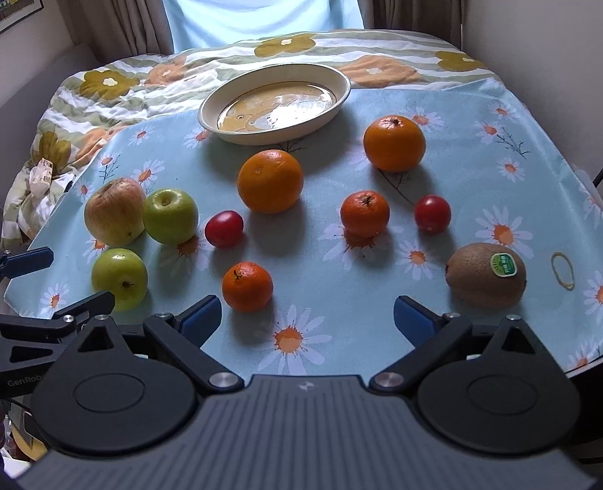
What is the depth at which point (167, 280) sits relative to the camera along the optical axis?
0.754 ft

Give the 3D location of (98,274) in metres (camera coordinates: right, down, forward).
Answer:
(-0.175, 0.035, 0.189)

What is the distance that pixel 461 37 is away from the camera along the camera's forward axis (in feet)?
3.412

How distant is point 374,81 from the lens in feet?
2.371

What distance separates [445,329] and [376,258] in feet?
0.459

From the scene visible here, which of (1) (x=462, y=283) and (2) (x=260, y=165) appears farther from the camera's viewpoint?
(2) (x=260, y=165)

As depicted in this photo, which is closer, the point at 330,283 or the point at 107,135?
the point at 330,283

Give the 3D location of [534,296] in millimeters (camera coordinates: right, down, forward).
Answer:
(191, 53, 171)

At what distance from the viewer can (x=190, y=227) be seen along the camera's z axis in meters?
0.235

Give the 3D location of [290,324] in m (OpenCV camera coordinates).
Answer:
(-0.011, 0.065, 0.195)

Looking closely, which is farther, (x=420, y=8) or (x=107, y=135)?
(x=420, y=8)

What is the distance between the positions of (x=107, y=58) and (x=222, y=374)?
200.2cm

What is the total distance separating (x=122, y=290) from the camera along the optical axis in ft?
0.626

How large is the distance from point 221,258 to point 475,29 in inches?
58.87

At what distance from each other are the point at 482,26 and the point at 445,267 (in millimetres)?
1357

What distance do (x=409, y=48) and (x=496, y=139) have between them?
2.930 ft

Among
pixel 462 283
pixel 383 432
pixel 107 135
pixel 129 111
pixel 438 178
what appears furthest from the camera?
pixel 129 111

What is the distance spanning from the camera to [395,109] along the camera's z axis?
0.334 meters

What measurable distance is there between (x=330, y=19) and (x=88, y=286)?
169.2 cm

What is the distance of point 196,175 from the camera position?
30.8 cm

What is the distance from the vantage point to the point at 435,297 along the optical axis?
0.190 meters

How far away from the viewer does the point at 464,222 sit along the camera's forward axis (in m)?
0.224

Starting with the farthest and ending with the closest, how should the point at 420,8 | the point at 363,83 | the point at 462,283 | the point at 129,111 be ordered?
the point at 420,8
the point at 129,111
the point at 363,83
the point at 462,283
